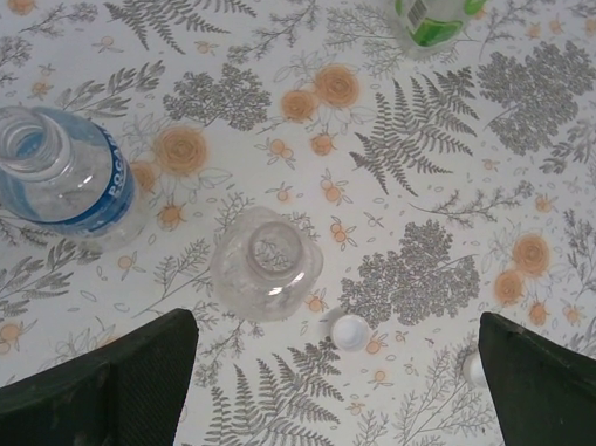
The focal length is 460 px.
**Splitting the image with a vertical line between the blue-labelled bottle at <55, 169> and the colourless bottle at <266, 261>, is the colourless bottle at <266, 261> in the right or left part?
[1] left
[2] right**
2

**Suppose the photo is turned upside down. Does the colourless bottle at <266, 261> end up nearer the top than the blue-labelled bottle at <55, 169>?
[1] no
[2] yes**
2

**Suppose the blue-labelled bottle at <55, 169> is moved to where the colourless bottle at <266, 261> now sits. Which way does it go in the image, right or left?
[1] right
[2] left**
1

